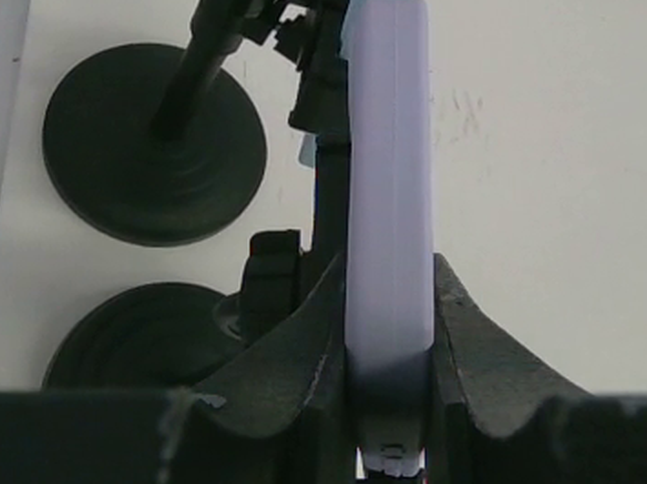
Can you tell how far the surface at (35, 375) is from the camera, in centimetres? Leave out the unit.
33.7

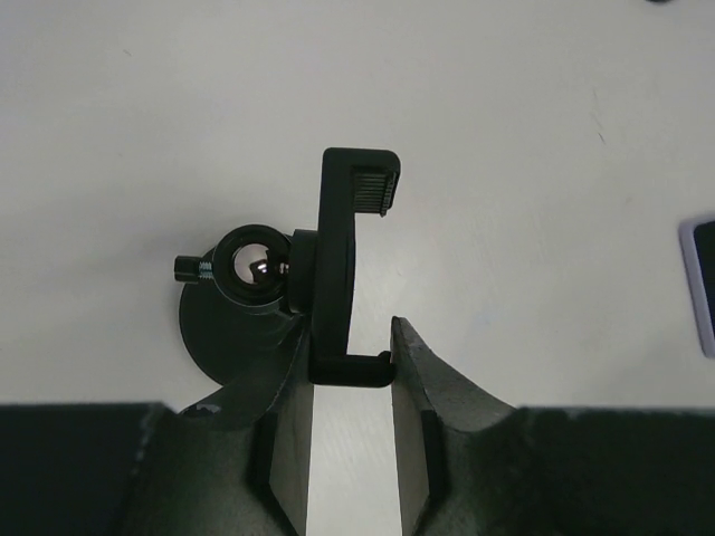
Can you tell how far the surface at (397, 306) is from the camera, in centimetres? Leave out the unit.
35.2

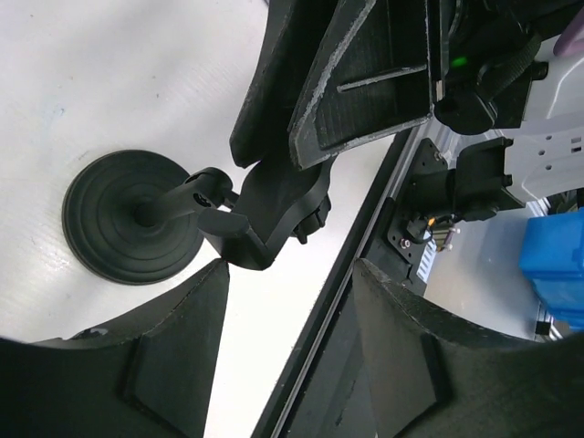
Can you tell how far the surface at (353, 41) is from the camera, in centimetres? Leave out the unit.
14.1

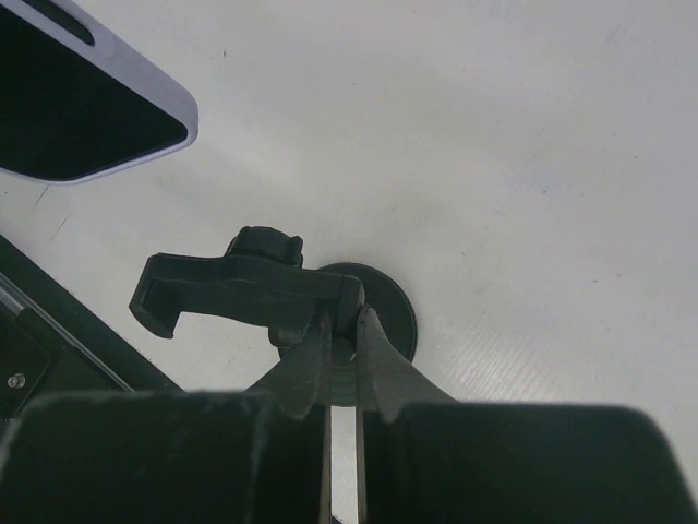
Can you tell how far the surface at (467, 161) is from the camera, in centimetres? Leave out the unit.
34.5

